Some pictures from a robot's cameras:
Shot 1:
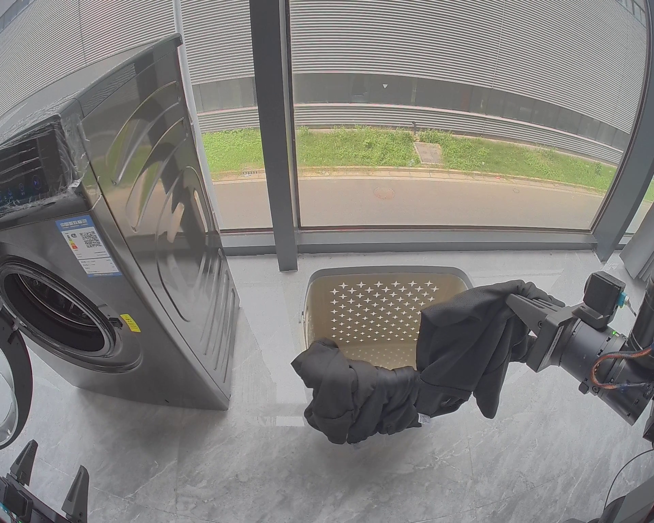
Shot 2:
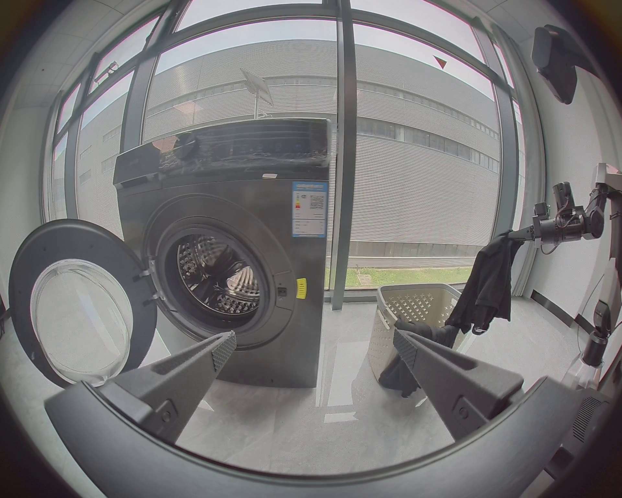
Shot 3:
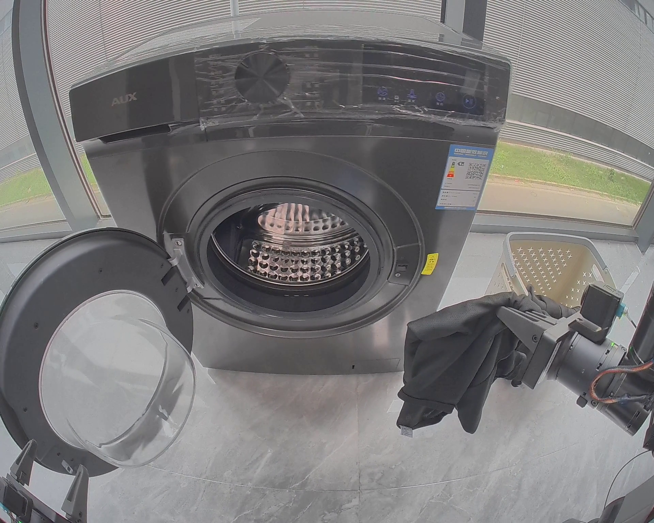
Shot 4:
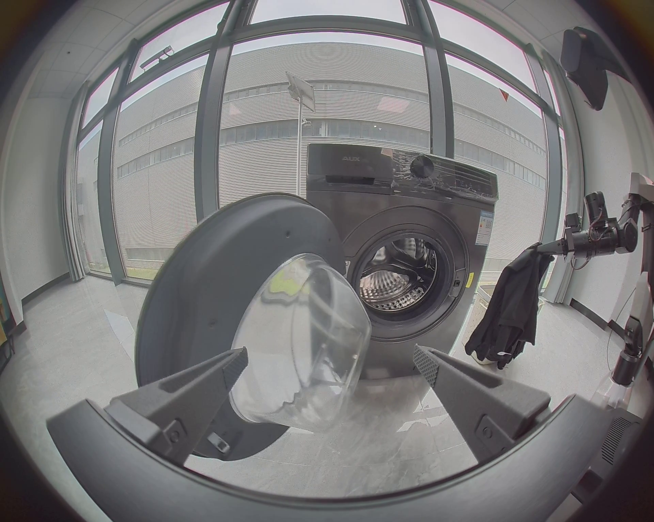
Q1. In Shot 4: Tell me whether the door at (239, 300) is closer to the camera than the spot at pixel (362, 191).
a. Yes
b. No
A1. a

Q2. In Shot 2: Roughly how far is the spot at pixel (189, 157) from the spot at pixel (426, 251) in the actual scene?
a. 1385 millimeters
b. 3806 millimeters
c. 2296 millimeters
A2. a

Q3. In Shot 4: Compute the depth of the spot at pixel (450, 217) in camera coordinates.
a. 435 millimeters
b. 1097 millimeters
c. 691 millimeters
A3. a

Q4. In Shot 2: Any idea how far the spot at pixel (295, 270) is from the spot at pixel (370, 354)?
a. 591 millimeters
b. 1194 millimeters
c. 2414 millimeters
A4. a

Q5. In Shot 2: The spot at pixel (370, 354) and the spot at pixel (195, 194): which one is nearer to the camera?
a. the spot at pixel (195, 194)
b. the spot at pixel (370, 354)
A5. a

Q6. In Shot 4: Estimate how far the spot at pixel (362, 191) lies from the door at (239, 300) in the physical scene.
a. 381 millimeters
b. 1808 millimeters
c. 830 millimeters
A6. a

